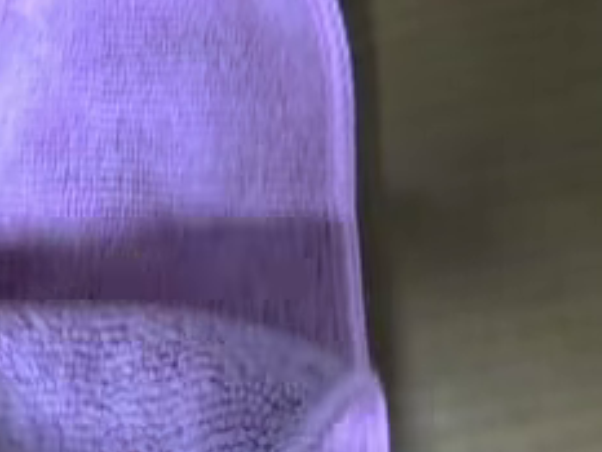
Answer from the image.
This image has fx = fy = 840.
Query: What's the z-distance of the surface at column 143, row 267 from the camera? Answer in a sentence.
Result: The camera's distance to the surface at column 143, row 267 comes out to 157mm.
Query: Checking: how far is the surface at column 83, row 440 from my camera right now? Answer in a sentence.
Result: In this image, the depth of the surface at column 83, row 440 is roughly 131mm.
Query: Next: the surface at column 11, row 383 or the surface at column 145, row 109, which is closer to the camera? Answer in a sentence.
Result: Checking the surface at column 11, row 383 against the surface at column 145, row 109, the one with less depth is the surface at column 11, row 383.
